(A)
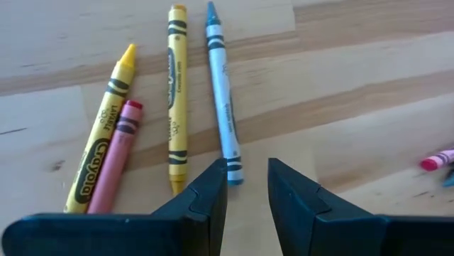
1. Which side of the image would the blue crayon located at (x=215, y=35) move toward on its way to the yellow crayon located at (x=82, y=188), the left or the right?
left
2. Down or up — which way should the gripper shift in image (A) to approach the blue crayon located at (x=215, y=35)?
up
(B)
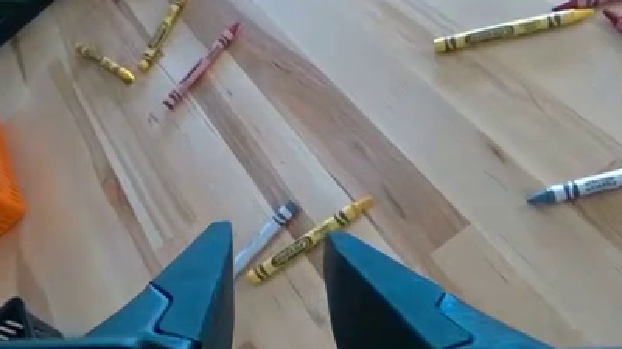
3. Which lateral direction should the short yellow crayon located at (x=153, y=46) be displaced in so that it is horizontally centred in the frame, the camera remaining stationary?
right
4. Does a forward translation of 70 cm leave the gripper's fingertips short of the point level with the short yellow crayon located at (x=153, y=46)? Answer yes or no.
no
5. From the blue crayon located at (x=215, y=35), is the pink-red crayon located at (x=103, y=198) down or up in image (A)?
down
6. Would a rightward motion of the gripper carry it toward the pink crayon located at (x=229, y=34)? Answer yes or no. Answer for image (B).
no
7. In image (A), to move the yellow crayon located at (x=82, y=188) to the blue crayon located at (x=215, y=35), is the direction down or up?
up
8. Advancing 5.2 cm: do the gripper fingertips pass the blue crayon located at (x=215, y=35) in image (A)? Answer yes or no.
yes
